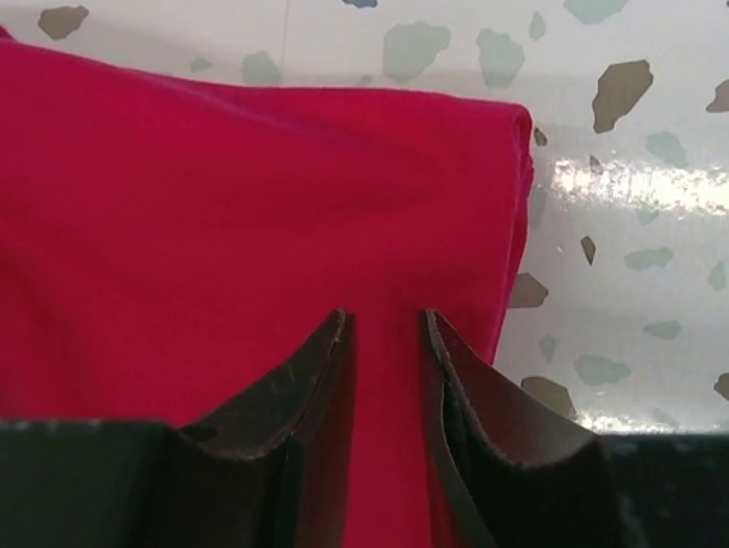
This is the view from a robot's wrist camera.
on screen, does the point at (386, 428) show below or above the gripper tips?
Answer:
below
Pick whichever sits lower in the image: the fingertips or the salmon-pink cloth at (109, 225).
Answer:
the fingertips
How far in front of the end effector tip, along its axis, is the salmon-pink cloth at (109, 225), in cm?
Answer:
4.6cm
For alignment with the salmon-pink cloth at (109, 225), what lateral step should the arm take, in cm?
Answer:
left: 8.9cm
